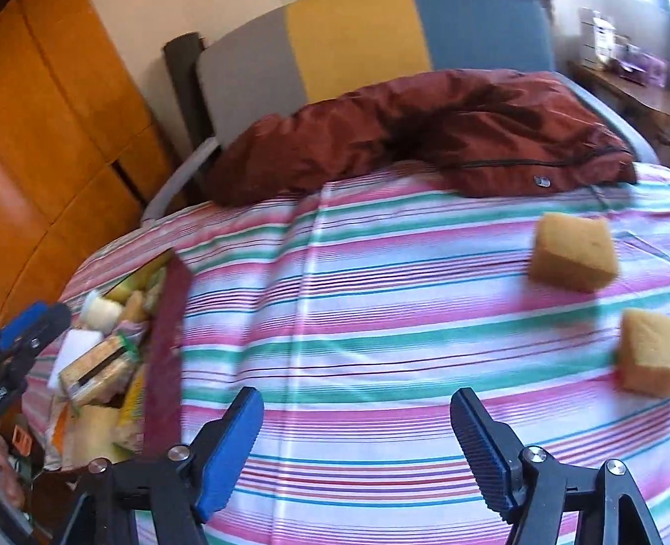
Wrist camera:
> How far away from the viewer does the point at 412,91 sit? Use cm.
It's 33.3 centimetres away.
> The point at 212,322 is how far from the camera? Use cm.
Roughly 31.5 centimetres.
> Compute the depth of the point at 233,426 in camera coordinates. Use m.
Approximately 0.083 metres.
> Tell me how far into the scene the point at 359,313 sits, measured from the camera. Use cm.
I'd say 26.3 centimetres.
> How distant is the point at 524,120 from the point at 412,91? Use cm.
Looks like 14.2 centimetres.
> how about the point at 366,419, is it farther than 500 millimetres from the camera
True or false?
false
